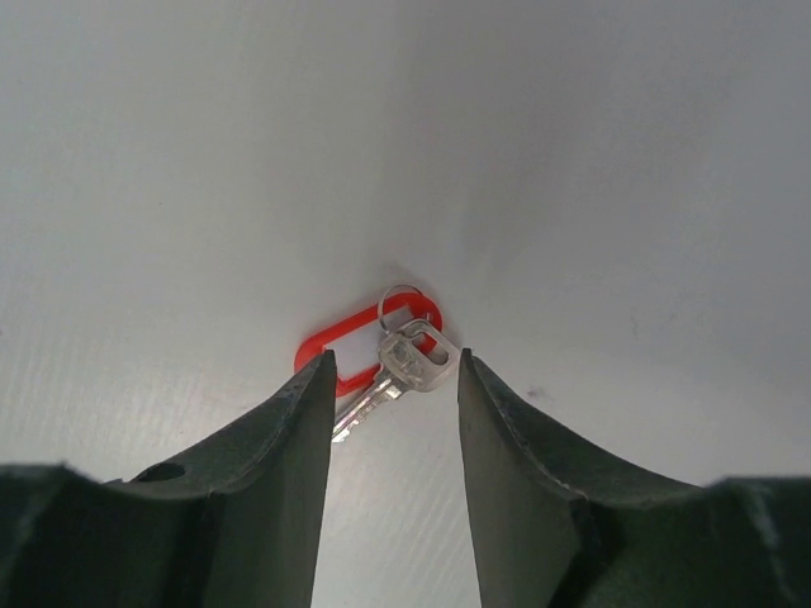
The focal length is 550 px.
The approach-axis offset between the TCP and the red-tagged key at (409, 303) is 1 inch.
